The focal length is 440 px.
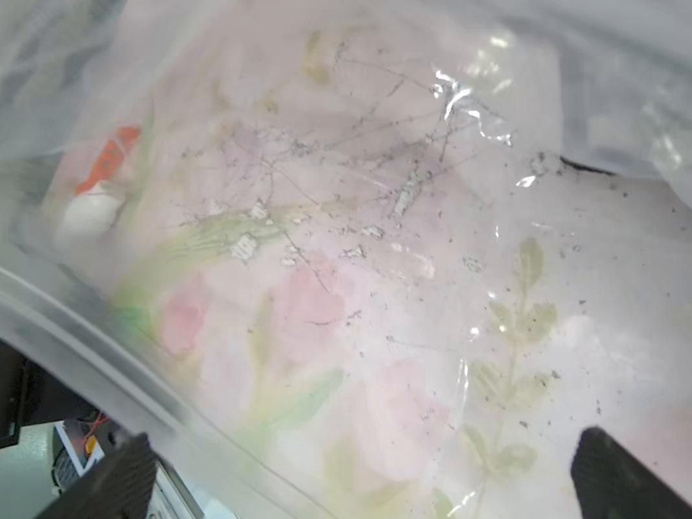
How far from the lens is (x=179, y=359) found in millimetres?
382

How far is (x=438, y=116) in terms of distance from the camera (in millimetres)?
277

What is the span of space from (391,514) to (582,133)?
0.228 m

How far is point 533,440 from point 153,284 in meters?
0.338

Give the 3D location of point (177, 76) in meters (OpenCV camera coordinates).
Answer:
(-0.176, -0.180, 0.443)

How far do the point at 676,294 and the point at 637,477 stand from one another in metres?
0.161

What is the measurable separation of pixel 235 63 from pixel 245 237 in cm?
16.1

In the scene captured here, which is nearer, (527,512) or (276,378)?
(527,512)

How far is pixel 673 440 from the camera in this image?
19.9cm

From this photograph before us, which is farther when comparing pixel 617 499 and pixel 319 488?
pixel 319 488

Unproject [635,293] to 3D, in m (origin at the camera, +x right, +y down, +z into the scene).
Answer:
(0.141, 0.014, 0.211)

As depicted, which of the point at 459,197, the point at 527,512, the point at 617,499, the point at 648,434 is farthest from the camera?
the point at 459,197

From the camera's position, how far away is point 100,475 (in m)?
0.085

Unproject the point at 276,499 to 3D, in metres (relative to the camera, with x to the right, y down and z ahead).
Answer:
(-0.046, 0.147, 0.311)

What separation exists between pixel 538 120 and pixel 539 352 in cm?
12.1

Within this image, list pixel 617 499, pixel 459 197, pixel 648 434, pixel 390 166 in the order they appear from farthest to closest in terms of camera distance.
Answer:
pixel 390 166
pixel 459 197
pixel 648 434
pixel 617 499

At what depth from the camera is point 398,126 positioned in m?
0.293

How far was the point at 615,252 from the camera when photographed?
0.711 ft

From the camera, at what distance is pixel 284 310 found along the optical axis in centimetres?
32.9

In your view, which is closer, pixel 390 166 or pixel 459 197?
pixel 459 197

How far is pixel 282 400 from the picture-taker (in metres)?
0.319

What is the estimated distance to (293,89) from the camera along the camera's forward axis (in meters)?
0.351

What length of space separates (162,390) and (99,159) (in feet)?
0.848
